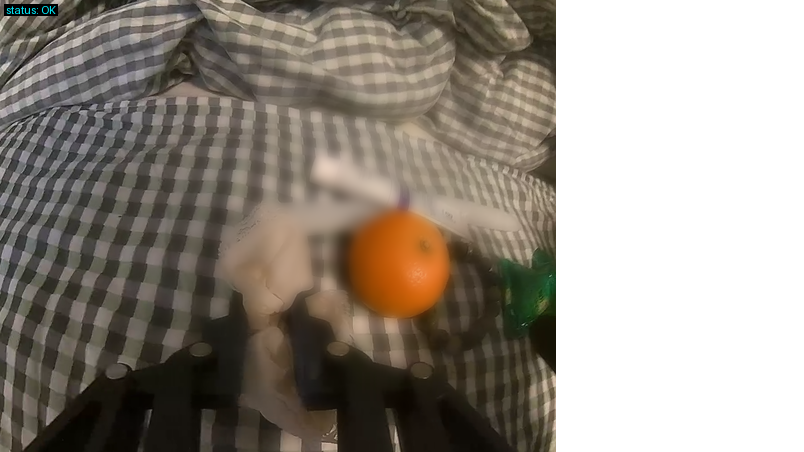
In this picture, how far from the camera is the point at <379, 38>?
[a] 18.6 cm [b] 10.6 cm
a
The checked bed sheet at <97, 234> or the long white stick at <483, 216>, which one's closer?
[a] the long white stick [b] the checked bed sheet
b
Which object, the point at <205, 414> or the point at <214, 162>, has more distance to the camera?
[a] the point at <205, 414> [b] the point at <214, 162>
b
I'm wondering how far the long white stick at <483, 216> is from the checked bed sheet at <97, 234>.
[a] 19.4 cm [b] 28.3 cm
b
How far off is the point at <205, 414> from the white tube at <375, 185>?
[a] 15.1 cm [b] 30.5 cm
a
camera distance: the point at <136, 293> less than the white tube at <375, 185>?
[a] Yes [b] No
a
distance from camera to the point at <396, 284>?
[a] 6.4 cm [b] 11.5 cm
b
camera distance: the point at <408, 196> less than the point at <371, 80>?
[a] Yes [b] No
a
